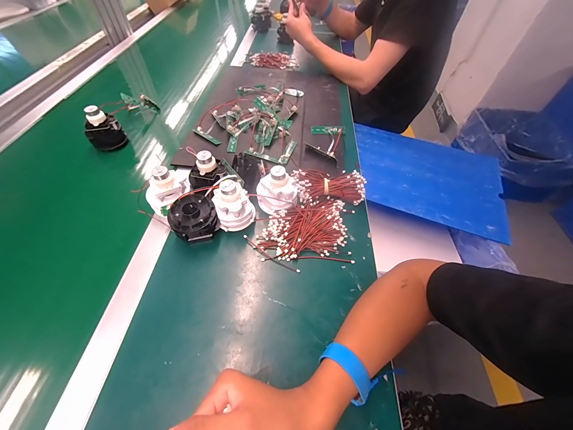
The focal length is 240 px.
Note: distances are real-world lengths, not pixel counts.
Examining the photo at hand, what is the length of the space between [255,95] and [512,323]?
0.64 meters

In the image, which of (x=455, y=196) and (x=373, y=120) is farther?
(x=373, y=120)

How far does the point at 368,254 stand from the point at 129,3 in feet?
8.19

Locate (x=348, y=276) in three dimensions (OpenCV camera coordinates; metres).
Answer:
(0.096, 0.094, 0.377)

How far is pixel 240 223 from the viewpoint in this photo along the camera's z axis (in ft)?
1.31

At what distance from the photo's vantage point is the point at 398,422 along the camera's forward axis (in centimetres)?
27.3

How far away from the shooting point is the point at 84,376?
0.961 ft

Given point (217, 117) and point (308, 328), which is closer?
point (308, 328)

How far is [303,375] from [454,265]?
0.23 m

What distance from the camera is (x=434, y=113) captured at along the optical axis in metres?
2.14

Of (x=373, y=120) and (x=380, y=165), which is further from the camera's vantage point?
(x=373, y=120)

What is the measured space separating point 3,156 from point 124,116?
250 millimetres

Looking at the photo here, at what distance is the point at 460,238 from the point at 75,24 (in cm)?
196.3

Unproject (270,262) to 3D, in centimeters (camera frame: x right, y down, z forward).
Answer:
(-2.5, 7.6, 38.6)

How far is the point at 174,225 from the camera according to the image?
36.0 centimetres

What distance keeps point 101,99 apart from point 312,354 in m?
0.88

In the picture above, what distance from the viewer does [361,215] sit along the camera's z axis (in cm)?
44.9

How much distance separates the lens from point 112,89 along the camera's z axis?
766 millimetres

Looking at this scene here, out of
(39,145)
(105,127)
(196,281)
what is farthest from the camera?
(39,145)

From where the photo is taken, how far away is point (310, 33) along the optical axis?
73.6 centimetres

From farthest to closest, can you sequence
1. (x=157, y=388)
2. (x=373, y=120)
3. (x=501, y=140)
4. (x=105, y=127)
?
(x=501, y=140)
(x=373, y=120)
(x=105, y=127)
(x=157, y=388)

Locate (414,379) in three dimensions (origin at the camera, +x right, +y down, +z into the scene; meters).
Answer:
(0.487, 0.625, 0.928)

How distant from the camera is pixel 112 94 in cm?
75.5
